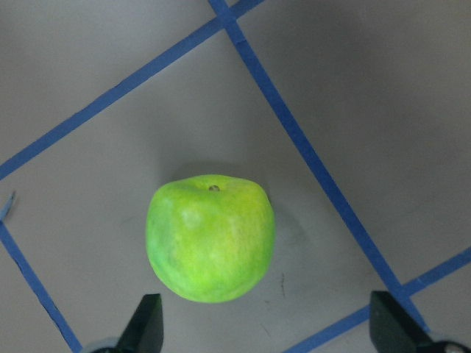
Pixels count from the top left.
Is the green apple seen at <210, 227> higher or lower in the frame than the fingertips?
higher
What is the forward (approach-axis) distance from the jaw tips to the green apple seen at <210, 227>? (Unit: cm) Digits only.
2.9
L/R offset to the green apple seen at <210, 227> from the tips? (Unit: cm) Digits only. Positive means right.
-2.8
